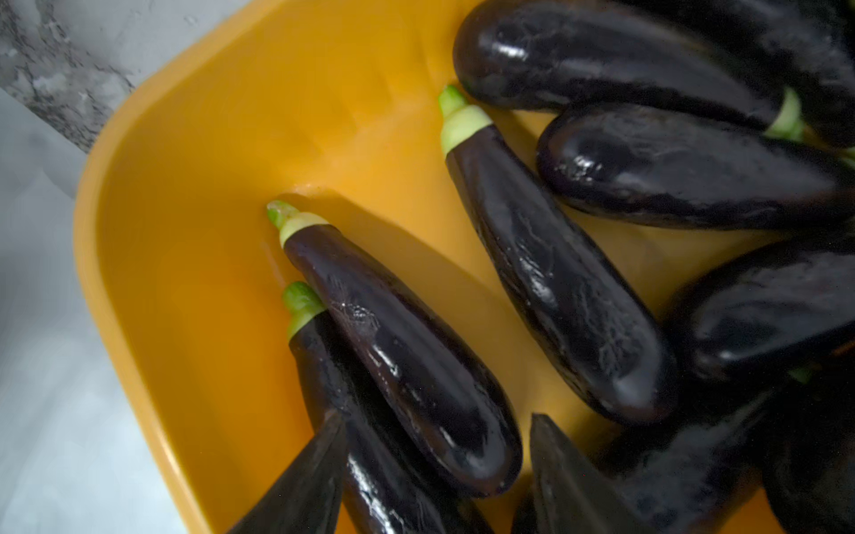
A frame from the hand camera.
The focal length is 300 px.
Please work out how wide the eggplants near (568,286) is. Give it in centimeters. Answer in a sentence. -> In reality, the eggplants near (568,286) is 3.8 cm wide.
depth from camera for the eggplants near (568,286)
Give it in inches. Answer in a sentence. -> The eggplants near (568,286) appears at a camera distance of 4.5 in.
